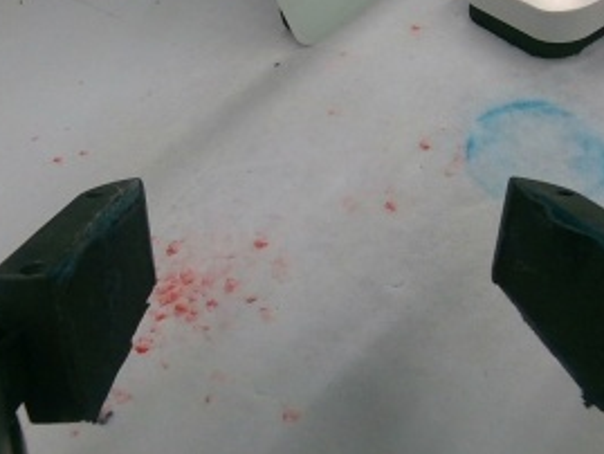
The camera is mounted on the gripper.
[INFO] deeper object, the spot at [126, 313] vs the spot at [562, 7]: The spot at [562, 7]
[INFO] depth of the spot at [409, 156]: 177 mm
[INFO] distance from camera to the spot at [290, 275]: 157 mm
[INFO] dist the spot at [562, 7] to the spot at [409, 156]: 74 mm
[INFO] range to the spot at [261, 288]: 157 mm
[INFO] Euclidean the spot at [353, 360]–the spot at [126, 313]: 68 mm
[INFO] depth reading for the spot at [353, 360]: 137 mm
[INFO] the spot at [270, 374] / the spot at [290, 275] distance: 33 mm
